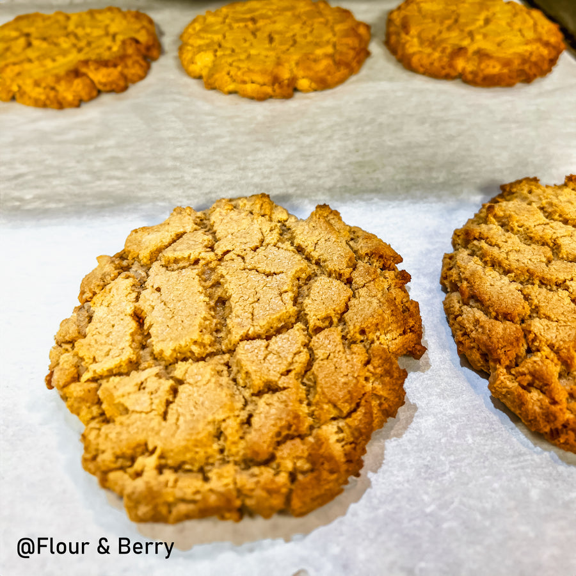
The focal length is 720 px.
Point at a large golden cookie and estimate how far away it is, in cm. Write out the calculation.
Location: (236, 361)
Endpoints: (82, 435), (408, 279)
Apparent span = sqrt((408 - 82)^2 + (435 - 279)^2) = 361 px
Actual span: about 9.2 cm
Depth = focal length * actual span / apparent span = 720 * 9.2 / 361 = 18.3 cm
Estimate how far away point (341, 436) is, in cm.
17.4
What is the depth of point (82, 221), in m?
0.23
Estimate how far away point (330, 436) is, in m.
0.17
